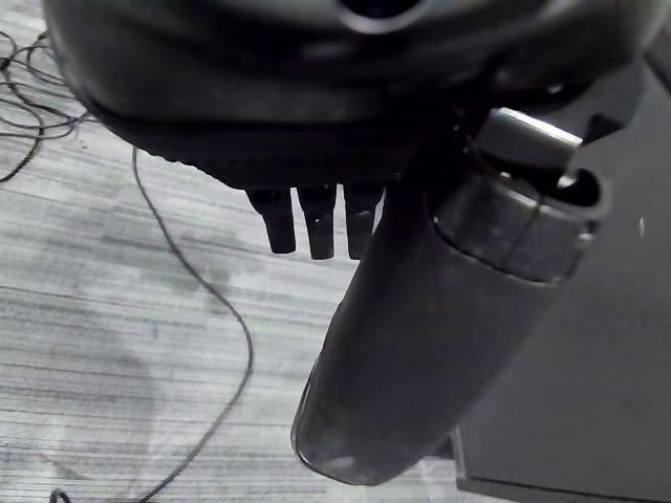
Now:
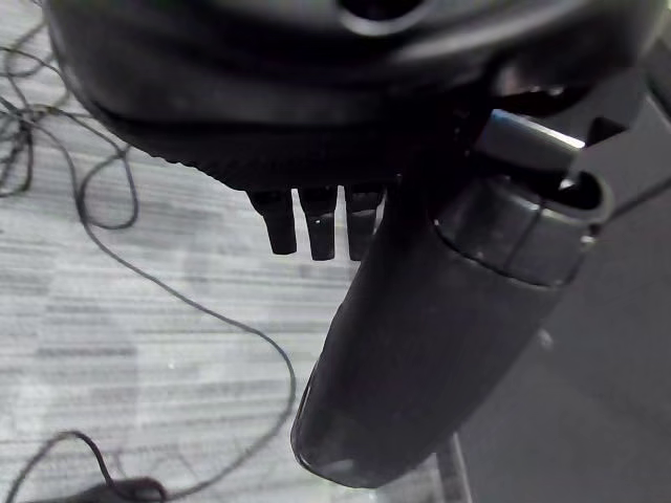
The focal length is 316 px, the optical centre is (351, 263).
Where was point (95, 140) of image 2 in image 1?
hidden
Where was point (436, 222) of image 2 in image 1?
on the gripper
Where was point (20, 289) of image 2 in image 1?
[108, 198]
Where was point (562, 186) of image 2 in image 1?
on the gripper
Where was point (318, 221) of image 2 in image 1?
on the gripper
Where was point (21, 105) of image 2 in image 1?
hidden
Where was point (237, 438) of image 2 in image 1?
[261, 348]
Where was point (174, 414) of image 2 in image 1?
[213, 316]
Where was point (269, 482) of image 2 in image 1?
[284, 390]
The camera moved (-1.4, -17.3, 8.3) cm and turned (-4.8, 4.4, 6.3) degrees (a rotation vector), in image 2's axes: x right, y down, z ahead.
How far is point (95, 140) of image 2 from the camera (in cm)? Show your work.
In image 1: hidden, so can't triangulate
Estimated depth ~ 68.5 cm
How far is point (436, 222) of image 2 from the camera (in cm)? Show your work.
In image 1: it moves with the camera, so can't triangulate
Estimated depth ~ 5.5 cm
